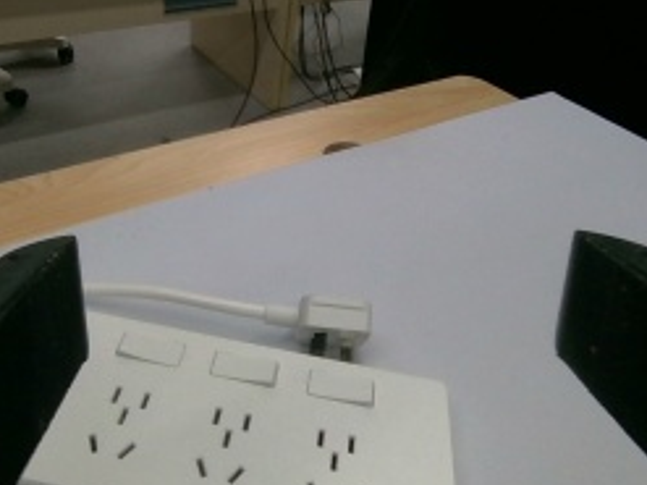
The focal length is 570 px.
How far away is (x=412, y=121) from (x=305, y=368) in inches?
14.15

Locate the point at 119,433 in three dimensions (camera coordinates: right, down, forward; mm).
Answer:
(-82, 77, 222)

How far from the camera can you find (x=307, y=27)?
175.4cm

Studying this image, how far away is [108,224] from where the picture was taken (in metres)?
0.352

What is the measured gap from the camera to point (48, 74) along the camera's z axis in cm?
184.5

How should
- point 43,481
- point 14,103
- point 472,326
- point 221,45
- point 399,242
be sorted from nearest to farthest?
point 43,481
point 472,326
point 399,242
point 14,103
point 221,45

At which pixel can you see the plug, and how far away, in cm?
(336, 318), 27.9 cm

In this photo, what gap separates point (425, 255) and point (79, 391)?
0.229m

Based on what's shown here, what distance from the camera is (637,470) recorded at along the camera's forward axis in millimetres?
282

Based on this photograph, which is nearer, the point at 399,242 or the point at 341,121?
the point at 399,242

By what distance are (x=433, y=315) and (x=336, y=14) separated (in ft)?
5.528

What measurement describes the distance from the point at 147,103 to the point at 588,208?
5.233ft

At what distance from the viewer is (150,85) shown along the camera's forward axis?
1.876 metres

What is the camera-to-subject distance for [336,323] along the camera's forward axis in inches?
10.95

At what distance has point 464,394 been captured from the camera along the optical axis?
299mm

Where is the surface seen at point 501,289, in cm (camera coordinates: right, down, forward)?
(10.8, 2.9, 36.4)

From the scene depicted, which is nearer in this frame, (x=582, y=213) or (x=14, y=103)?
(x=582, y=213)

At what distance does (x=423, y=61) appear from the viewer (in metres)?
1.524
